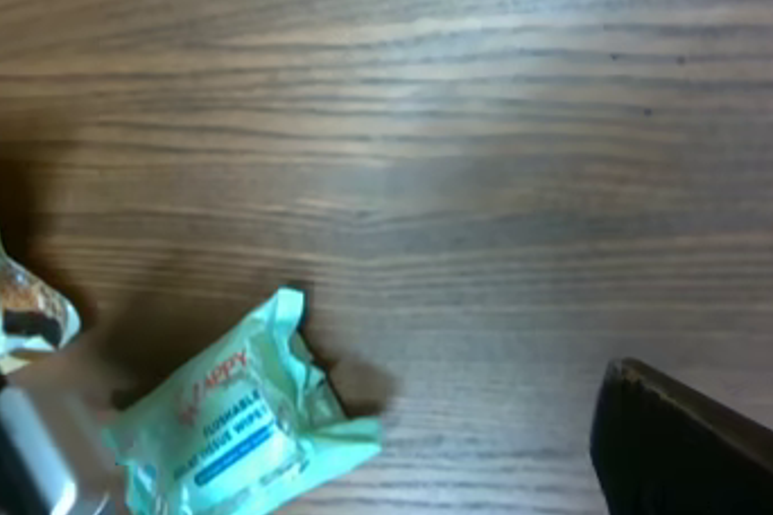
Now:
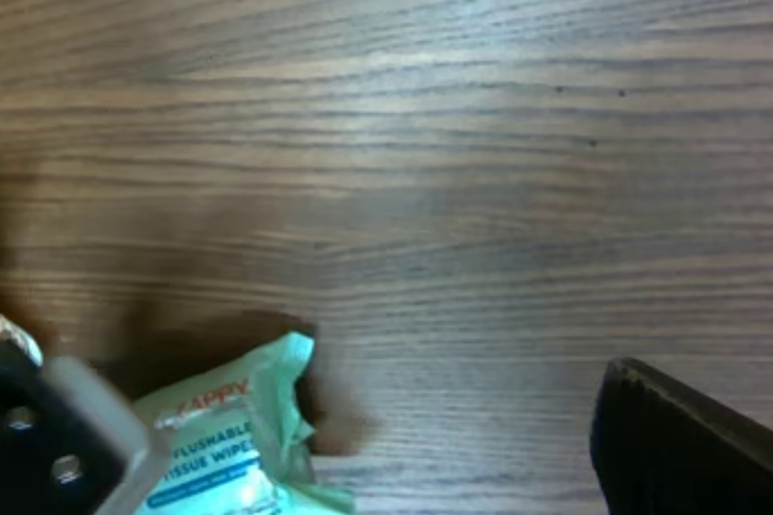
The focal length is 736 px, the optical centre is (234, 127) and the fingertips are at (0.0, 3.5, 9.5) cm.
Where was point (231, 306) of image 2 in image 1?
[270, 274]
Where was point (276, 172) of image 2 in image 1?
[317, 140]
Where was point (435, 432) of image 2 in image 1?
[476, 405]
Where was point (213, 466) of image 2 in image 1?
[237, 437]
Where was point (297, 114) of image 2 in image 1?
[339, 80]
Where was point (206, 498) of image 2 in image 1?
[240, 468]
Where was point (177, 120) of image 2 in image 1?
[216, 86]
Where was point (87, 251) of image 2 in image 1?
[125, 218]
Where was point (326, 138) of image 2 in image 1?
[369, 106]
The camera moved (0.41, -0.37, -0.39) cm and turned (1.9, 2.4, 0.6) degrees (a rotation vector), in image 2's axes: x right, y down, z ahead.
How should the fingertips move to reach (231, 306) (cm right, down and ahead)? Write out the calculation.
Match in image 1: (270, 274)
Lens distortion: small
With the camera's turn undone = (270, 274) rotated by (-1.9, -2.4, -0.6) degrees = (241, 299)
Parallax in x = 241 - 231 = 10 px
Pixels from centre = 241 - 234 = 7 px
Depth = (focal length * move right - pixels from centre * move ahead) / parallax = (736 * 0.41 - 7 * (-0.39)) / 10 = (301.76 - (-2.73)) / 10 = 304.49 / 10 = 30.4 cm
Right of the camera = (x - centre x) * depth / focal length = (231 - 234) * 30.4 / 736 = -0.1 cm
Down from the camera = (y - centre y) * depth / focal length = (306 - 127) * 30.4 / 736 = 7.4 cm
Offset = (right, down, depth) - fingertips = (-0.1, 7.4, 30.4) - (0.0, 3.5, 9.5) = (-0.1, 3.9, 20.9) cm
Between the fingers? no
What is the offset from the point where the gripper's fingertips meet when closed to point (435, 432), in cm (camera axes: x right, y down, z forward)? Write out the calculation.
Match in image 1: (476, 405)
Lens distortion: small, but the point shifts too little to triangulate reliably
Depth ~ 28.7 cm
Right of the camera = (x - centre x) * depth / focal length = (435 - 234) * 28.7 / 736 = 7.8 cm
Down from the camera = (y - centre y) * depth / focal length = (432 - 127) * 28.7 / 736 = 11.9 cm
Offset = (right, down, depth) - fingertips = (7.8, 11.9, 28.7) - (0.0, 3.5, 9.5) = (7.8, 8.4, 19.2) cm
Between the fingers? no
